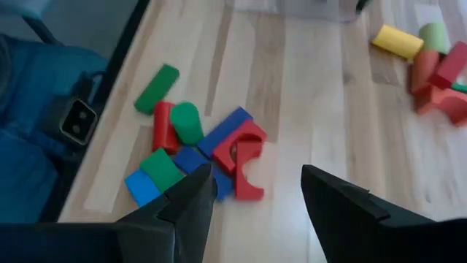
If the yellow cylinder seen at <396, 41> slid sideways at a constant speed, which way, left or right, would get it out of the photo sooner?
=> right
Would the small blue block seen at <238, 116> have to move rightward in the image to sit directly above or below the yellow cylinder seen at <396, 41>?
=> yes
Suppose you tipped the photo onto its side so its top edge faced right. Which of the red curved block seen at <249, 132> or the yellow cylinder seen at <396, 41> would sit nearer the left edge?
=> the red curved block
